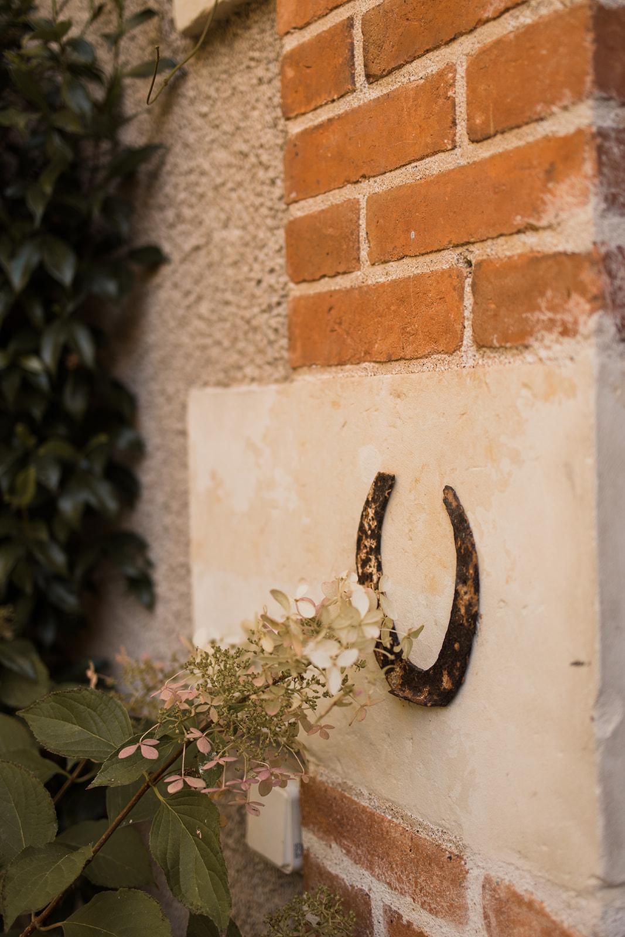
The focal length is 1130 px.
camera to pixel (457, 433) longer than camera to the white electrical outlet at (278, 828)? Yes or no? no
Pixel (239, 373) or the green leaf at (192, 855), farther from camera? pixel (239, 373)
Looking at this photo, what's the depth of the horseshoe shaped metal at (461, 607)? 91 centimetres
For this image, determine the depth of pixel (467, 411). 91 centimetres
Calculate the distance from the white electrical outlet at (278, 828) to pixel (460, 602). 37 centimetres
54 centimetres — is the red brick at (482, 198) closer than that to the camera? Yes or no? no
